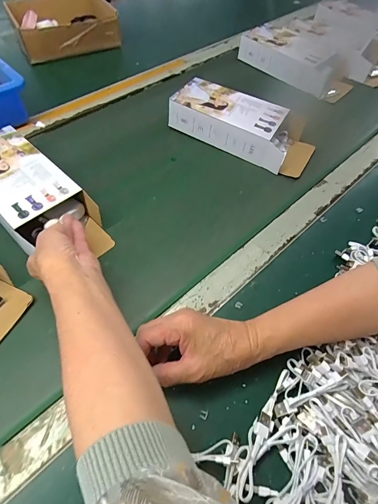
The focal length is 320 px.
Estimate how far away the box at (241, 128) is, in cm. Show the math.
Endpoints: (171, 95), (311, 157)
Physical size ~ 27.1 cm
Size in the image = sqrt((311 - 171)**2 + (157 - 95)**2) = 153 px
Depth = focal length * physical size / size in the image = 320 * 27.1 / 153 = 56.7 cm
